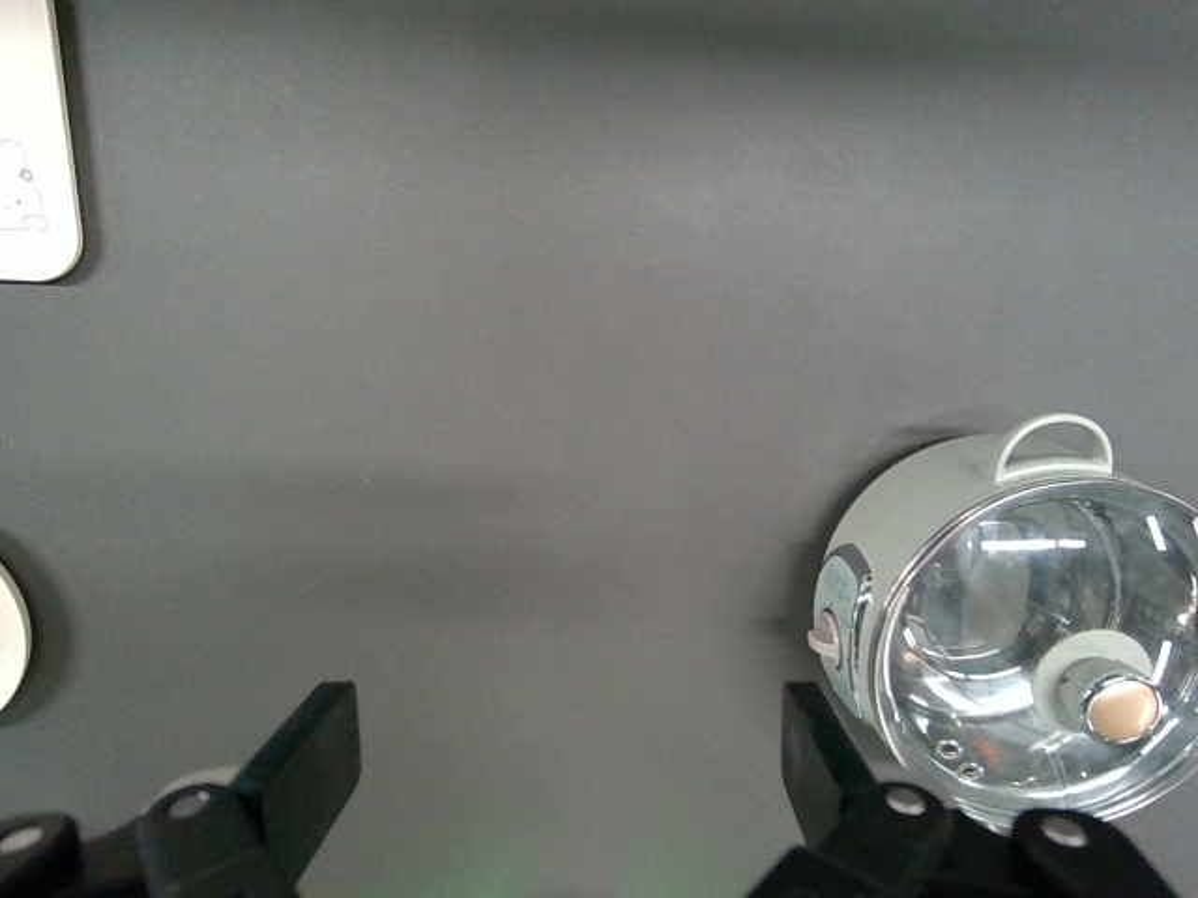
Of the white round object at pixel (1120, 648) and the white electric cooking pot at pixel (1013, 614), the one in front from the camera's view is the white round object.
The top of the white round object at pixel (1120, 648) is 5.9 in above the table.
